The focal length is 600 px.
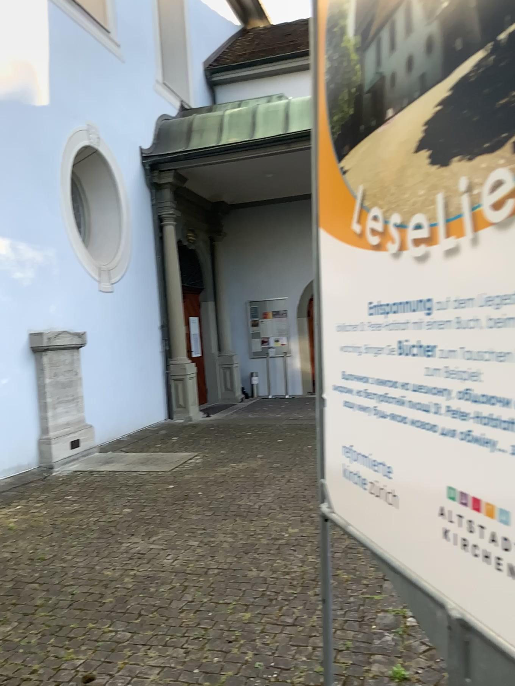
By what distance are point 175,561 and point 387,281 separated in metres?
3.26

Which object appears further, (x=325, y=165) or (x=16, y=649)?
(x=16, y=649)

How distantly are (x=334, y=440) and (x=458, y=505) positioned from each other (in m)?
0.34

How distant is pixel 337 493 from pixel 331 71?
2.43 feet

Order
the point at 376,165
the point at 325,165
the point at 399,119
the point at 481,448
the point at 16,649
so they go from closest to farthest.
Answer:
the point at 481,448 < the point at 399,119 < the point at 376,165 < the point at 325,165 < the point at 16,649

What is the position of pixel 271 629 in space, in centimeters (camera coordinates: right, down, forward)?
(6, 131, 276)

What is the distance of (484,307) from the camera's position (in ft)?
2.35

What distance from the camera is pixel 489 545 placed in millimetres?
694

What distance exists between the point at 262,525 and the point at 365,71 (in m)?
3.87

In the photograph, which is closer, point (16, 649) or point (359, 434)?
point (359, 434)

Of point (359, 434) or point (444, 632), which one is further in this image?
point (359, 434)

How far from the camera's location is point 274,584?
129 inches

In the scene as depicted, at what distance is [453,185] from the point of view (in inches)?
29.9

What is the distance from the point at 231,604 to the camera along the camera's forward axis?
3.06 m

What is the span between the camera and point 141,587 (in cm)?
335

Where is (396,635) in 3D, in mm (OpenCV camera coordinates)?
(609, 1284, 2650)

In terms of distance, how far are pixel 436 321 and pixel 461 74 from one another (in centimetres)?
30

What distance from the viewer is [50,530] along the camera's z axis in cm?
461

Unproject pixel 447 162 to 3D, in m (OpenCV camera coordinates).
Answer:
(0.23, -0.22, 0.74)

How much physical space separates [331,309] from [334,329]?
0.12ft

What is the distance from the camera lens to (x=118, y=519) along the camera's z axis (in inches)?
189

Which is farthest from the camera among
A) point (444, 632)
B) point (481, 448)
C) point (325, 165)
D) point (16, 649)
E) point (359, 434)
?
point (16, 649)

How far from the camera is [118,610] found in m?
3.07
